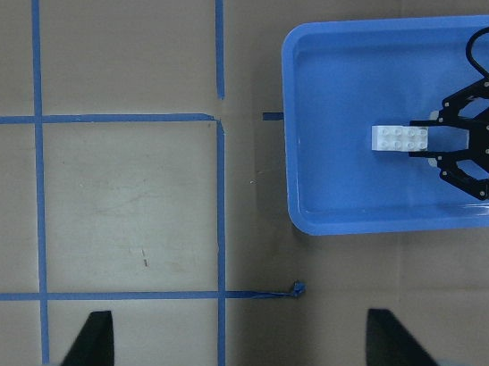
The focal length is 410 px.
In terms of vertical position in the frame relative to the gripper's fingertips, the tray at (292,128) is further up.
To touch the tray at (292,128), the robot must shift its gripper 8.8cm to the right, 6.3cm up and 36.8cm forward.
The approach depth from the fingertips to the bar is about 37.7cm.
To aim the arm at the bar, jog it 22.6cm to the right and 5.1cm up.
